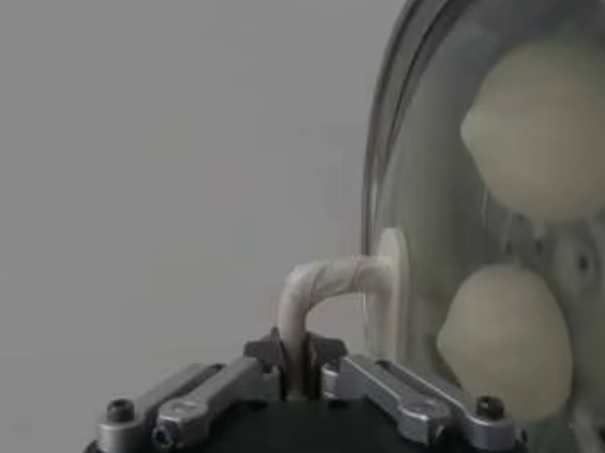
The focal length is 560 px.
What depth does the camera see point (62, 241) at? Tell me briefly.
Maybe 45.4 cm.
How far does the camera sit from point (170, 12)? Tell me briefly.
Approximately 50.8 cm.
Point (242, 228) — depth? Answer in a sentence.
The depth is 49.2 cm.
What depth would a depth sensor at the camera report for point (328, 199)? Tell me briefly.
About 51.7 cm from the camera.
Give me the range from the camera to point (186, 167). Tell me briefly.
Close to 48.7 cm.
What distance separates point (5, 197) from the camera? Tell me briefly.
Approximately 44.5 cm.
Distance of point (203, 89) from the lens? Tell me briefly.
Somewhere near 50.3 cm.
